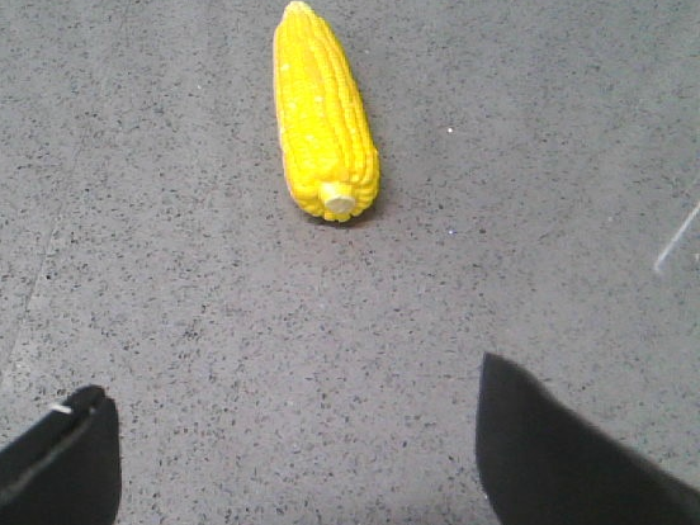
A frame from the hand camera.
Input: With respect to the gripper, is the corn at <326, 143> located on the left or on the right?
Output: For the corn at <326, 143>, it's right.
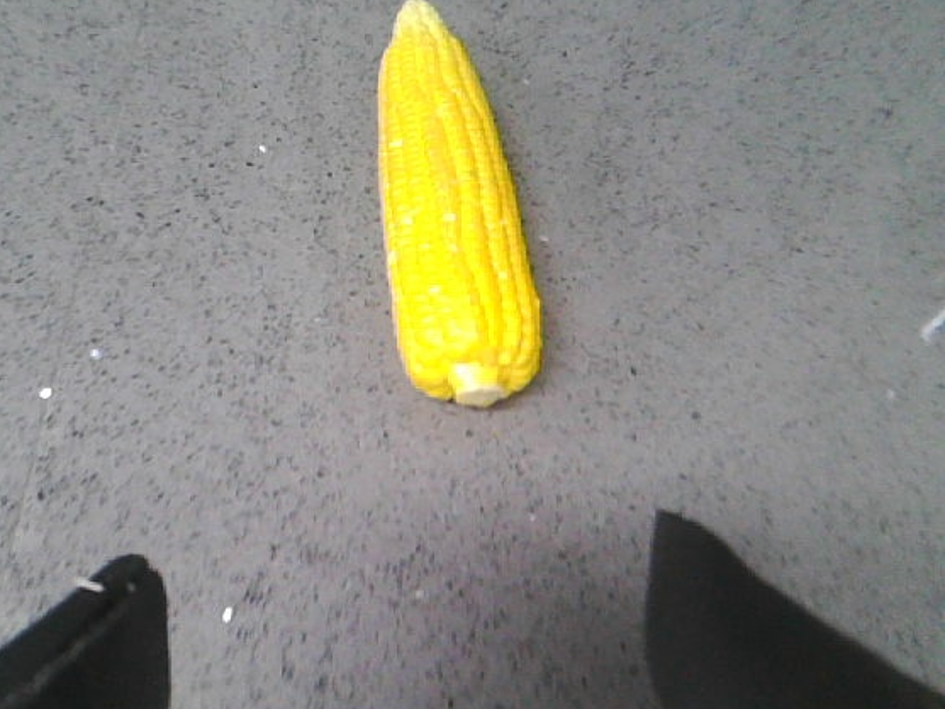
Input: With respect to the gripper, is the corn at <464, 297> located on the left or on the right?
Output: For the corn at <464, 297>, it's right.
